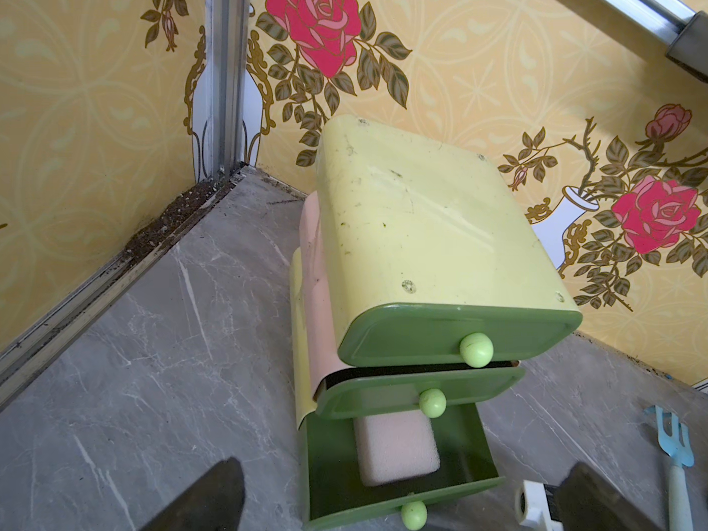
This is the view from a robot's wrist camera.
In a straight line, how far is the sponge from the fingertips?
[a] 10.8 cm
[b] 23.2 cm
[b]
